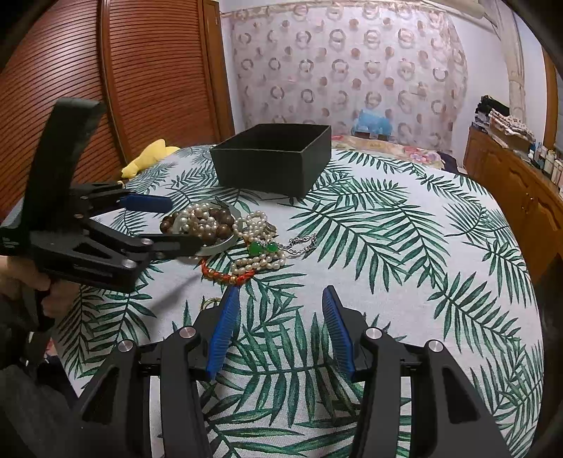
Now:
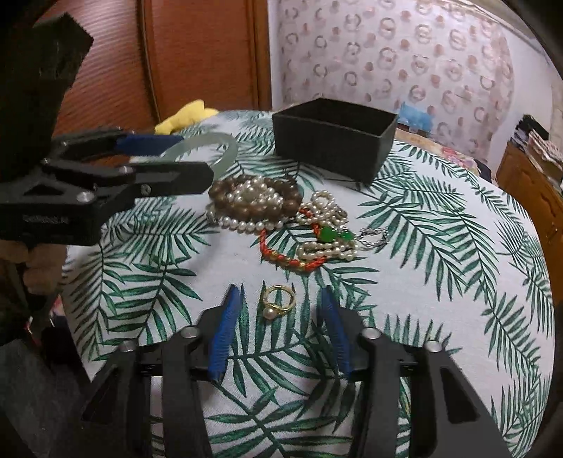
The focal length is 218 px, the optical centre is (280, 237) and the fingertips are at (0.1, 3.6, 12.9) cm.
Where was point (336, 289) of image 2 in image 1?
[264, 295]
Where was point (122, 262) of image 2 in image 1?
[96, 294]
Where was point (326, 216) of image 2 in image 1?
[256, 233]
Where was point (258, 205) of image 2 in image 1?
[196, 233]
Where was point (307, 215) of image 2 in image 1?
[241, 235]
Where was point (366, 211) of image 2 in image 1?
[296, 223]
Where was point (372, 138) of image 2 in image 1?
[295, 155]
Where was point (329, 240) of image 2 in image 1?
[256, 254]
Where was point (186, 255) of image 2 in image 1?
[144, 283]
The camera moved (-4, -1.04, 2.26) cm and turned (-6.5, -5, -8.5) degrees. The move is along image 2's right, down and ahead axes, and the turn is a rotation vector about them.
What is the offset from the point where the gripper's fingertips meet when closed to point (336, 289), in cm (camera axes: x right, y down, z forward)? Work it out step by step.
Same point in image 1: (264, 295)
Lens distortion: small
Corrected for the turn = (264, 295) rotated by (6.5, 5, 8.5) degrees = (277, 268)
Shift in x = 277 - 336 = -59 px
Pixels from centre = 277 - 280 = -3 px
Depth = (focal length * move right - pixels from centre * move ahead) / shift = (218 * (-4) - (-3) * 2.26) / (-59) = (-872 - (-6.78)) / (-59) = -865.22 / (-59) = 14.7 cm
Right of the camera: about 4.0 cm
Down from the camera: about 3.6 cm
From the fingertips = (right, down, depth) - fingertips = (4.0, 3.6, 14.7) - (0.1, 3.6, 12.9) = (3.9, 0.0, 1.8) cm
Is that point where the fingertips would close? no
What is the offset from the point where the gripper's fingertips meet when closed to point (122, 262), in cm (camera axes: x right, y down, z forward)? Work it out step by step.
Same point in image 1: (96, 294)
Lens distortion: too large to triangulate
Estimated depth: about 16.2 cm
Right of the camera: about -14.7 cm
Down from the camera: about 2.3 cm
From the fingertips = (right, down, depth) - fingertips = (-14.7, 2.3, 16.2) - (0.1, 3.6, 12.9) = (-14.8, -1.3, 3.3) cm
Is that point where the fingertips would close? no
